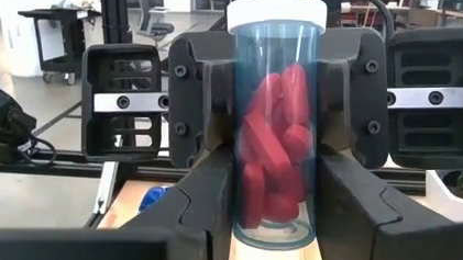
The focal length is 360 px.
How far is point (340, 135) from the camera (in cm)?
9.9
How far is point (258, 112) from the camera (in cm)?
9.4
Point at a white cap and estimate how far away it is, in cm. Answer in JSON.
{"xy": [258, 8], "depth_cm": 9.3}
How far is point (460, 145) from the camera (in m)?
0.163
